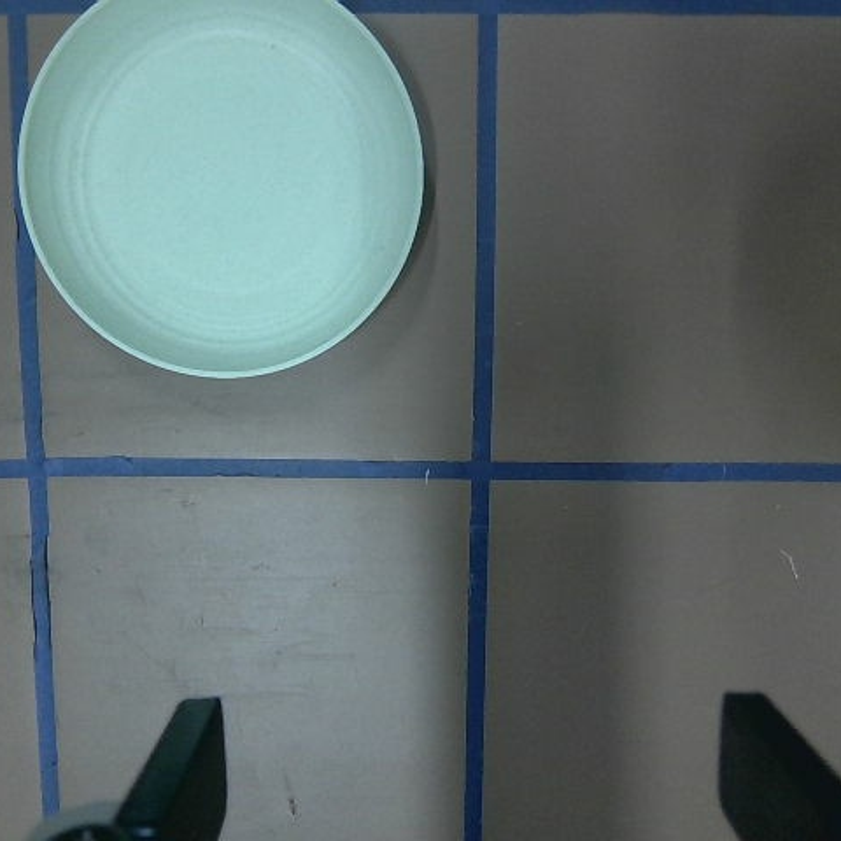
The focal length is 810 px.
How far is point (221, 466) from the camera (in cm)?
44.2
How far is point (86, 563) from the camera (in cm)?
45.0
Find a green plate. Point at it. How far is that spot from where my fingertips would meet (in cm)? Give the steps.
Where the fingertips would meet: pixel (466, 714), depth ≈ 16.0 cm
Green plate: pixel (221, 153), depth ≈ 42.0 cm
Forward = object depth - fingertip depth = 42.0 - 16.0 = 26.0 cm
Right of the fingertips ≈ -10.8 cm
Down from the fingertips ≈ -19.6 cm
Total distance = sqrt(forward^2 + right^2 + down^2) = sqrt(26.0^2 + (-10.8)^2 + (-19.6)^2) = 34.3 cm
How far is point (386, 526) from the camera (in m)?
0.445
